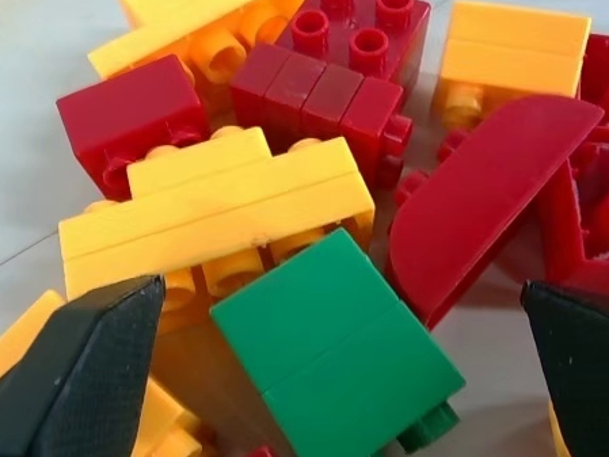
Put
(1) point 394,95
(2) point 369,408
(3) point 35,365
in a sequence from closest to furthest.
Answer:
(3) point 35,365, (2) point 369,408, (1) point 394,95

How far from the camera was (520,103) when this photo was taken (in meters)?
0.123

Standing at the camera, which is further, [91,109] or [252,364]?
[91,109]

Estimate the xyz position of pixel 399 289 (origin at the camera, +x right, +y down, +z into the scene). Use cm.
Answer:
(1.9, 1.2, 10.6)

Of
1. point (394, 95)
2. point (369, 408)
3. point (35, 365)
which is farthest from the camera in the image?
point (394, 95)

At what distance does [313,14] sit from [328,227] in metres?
0.063

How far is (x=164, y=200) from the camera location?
0.119m

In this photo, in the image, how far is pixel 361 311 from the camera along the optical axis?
0.330 ft

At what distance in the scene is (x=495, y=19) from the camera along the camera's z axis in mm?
138

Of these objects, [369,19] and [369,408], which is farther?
[369,19]

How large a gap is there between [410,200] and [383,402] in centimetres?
4.3

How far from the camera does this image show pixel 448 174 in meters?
0.116

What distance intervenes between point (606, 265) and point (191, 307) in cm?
9.1

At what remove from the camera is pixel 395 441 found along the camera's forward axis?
11.1 cm

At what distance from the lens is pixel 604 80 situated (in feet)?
0.456

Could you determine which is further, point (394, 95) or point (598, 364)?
point (394, 95)

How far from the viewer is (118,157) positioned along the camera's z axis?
0.440 ft

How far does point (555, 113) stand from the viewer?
0.393ft

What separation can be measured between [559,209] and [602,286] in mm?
20

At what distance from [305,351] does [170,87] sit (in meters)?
0.077

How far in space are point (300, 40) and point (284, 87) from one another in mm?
17

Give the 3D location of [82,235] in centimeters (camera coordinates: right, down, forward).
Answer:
(-4.9, 0.2, 11.7)

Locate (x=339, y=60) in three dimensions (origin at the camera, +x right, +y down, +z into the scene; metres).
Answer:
(0.009, -0.044, 0.141)
